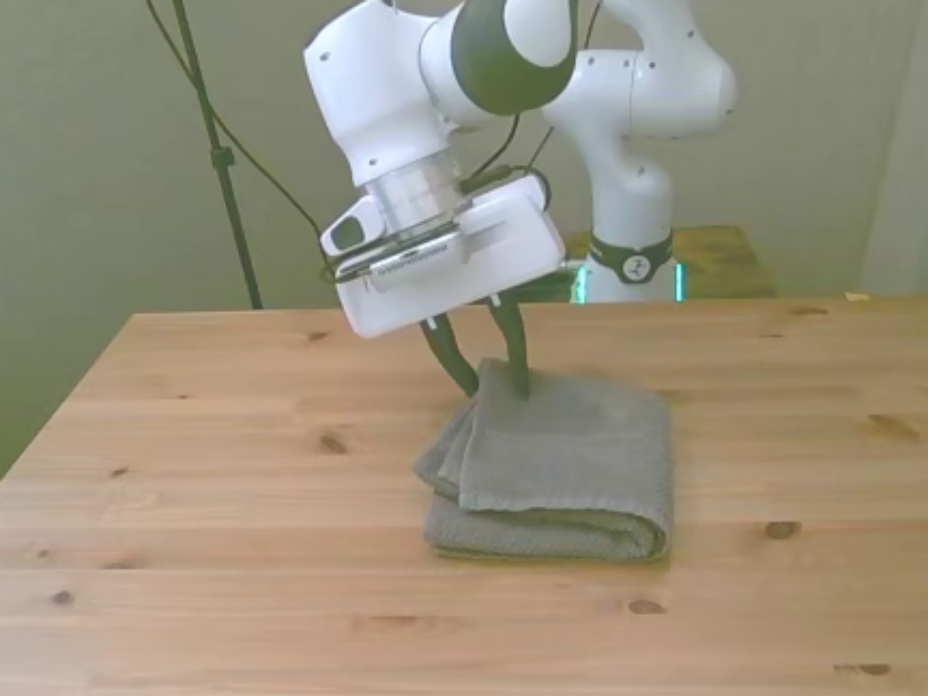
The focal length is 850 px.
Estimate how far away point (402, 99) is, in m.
0.662
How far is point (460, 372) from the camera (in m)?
0.757
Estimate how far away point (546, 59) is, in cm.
63.0
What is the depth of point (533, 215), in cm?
68.8
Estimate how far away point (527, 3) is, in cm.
62.2
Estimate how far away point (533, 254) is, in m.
0.699
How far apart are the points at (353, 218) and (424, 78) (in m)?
0.128
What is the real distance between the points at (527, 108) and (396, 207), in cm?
12.9
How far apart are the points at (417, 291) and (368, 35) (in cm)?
20.7
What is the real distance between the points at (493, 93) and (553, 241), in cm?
12.7
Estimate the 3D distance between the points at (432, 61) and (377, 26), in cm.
5.0
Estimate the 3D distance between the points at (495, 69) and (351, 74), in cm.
11.3
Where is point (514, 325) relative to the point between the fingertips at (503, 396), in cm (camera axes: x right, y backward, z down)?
0.9, 3.8, -6.3
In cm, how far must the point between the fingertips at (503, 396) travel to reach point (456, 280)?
11.9
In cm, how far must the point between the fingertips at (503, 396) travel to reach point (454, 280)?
12.0
